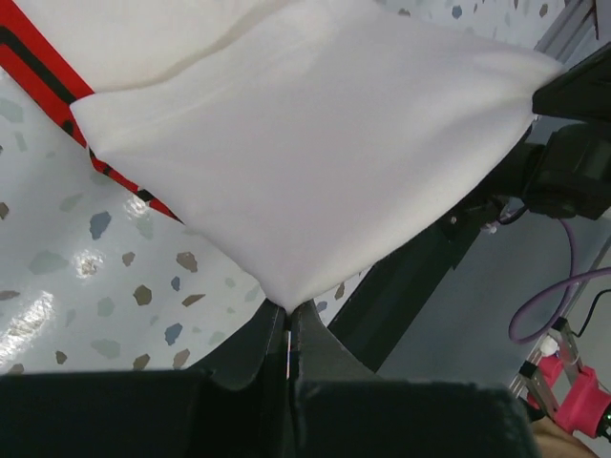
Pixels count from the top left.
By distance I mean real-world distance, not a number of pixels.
Query: dist the point at (571, 378) to the point at (537, 350)?
Result: 21.1 centimetres.
Query: Of the point at (39, 197) and the point at (571, 378), which sits deeper in the scene?
Result: The point at (571, 378).
Query: Tell me if the point at (113, 216) is nearer to the camera than 20 centimetres.
Result: No.
Query: Could you tell me how far apart the point at (394, 325) and the point at (39, 197) really are?
Result: 37.2 centimetres.
Query: Depth estimate for the point at (9, 187), please.
Result: 20.9 centimetres.
Query: Let me know the depth of the point at (394, 325).
Result: 44.7 centimetres.
